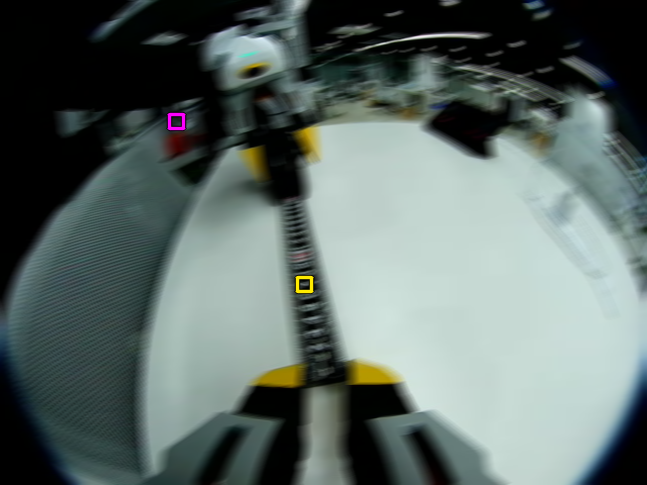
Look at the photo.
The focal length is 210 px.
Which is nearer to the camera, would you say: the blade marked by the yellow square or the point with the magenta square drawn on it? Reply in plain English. The blade marked by the yellow square, by the look of it.
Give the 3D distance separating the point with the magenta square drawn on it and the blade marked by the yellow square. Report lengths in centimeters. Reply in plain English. About 142.3 centimetres.
